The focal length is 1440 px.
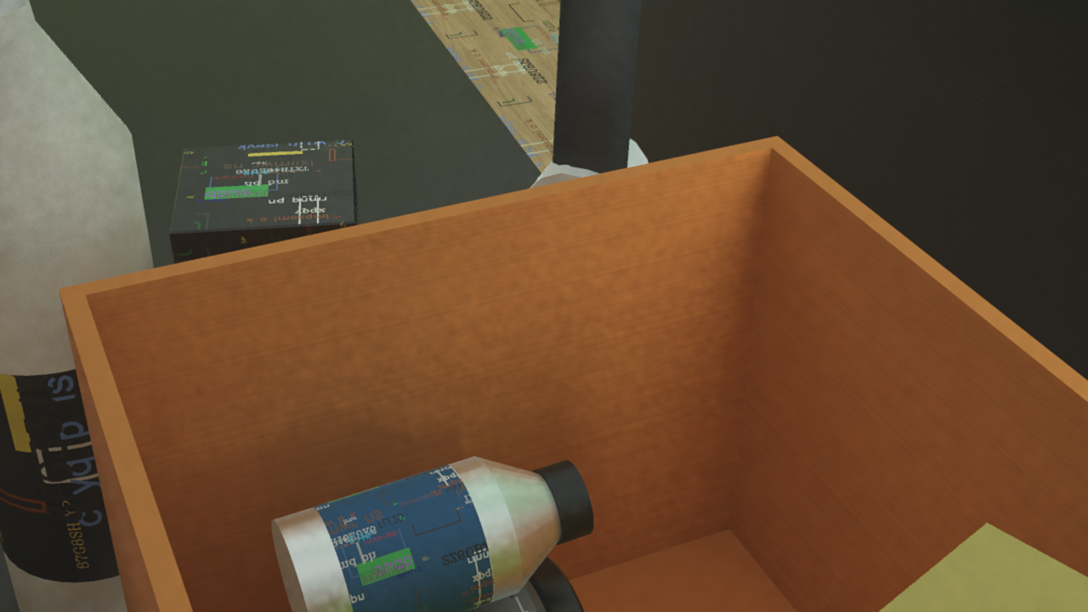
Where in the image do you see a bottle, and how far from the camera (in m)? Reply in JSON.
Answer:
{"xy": [431, 539], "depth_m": 0.509}

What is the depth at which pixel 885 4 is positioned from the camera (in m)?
1.18

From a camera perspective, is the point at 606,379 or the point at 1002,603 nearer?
the point at 1002,603

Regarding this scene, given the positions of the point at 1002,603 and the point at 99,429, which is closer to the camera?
the point at 1002,603

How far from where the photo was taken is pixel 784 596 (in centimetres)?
69.0

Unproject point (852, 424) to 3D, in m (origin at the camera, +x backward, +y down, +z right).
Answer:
(-0.598, 0.049, 0.128)

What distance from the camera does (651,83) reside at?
5.486ft

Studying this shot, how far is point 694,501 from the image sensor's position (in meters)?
0.71

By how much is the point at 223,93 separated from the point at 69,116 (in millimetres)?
620

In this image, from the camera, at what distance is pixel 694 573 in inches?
27.67

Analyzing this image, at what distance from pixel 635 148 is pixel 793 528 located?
0.23 meters

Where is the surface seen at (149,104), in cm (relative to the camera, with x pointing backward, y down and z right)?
(-113.6, -15.9, -31.2)

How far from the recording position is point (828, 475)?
626 mm

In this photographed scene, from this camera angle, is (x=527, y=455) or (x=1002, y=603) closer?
(x=1002, y=603)

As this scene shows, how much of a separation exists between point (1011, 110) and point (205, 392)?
70.7cm

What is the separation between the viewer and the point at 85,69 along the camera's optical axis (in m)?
1.19

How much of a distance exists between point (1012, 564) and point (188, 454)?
31.1 centimetres

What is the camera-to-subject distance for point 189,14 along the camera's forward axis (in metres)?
1.29
